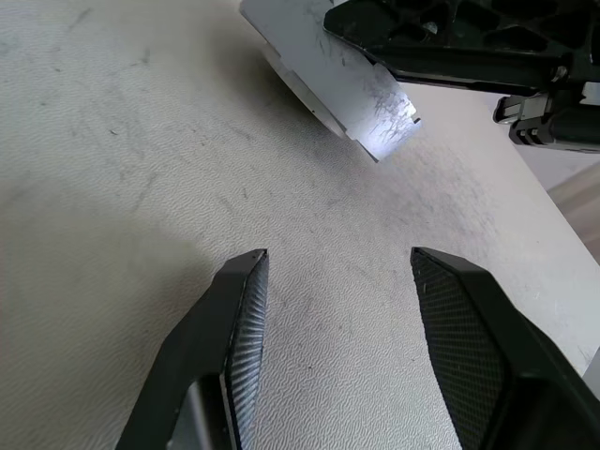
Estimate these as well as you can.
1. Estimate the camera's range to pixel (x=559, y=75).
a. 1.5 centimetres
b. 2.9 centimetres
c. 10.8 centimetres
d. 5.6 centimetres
c. 10.8 centimetres
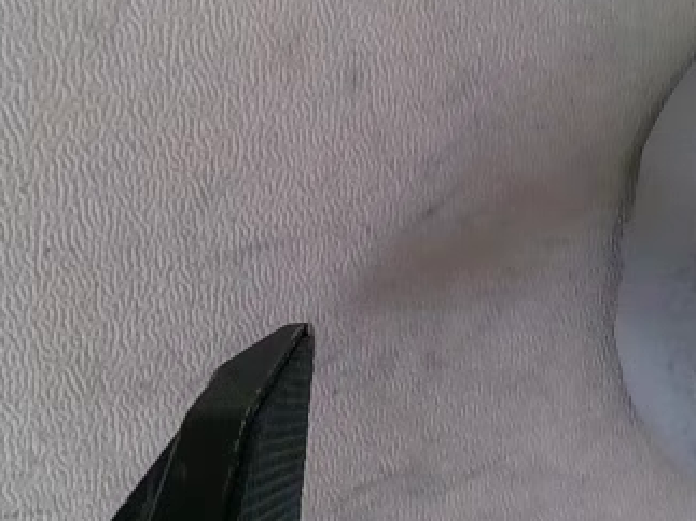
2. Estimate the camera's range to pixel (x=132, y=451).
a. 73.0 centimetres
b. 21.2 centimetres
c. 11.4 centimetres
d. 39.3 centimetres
c. 11.4 centimetres
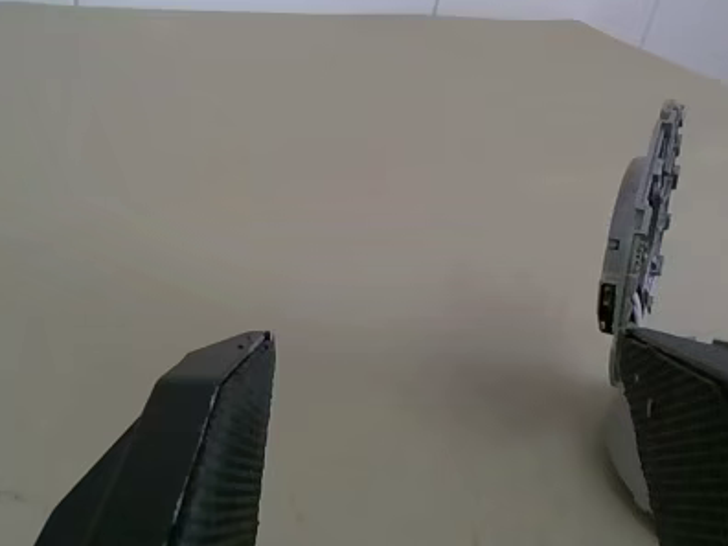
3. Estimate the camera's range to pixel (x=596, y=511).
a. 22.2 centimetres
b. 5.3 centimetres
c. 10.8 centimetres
a. 22.2 centimetres
